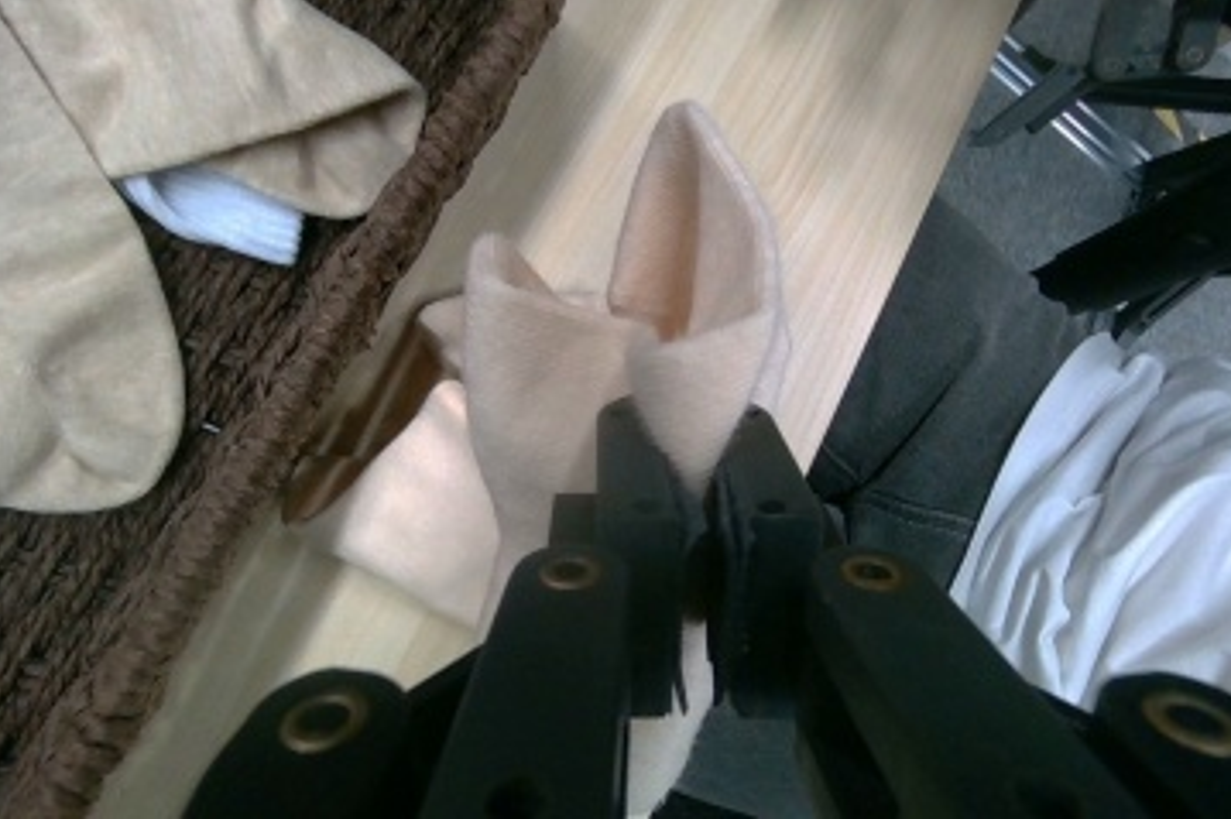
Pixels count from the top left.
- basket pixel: column 324, row 375
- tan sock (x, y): column 53, row 289
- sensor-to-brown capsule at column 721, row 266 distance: not in view
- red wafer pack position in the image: no red wafer pack in view
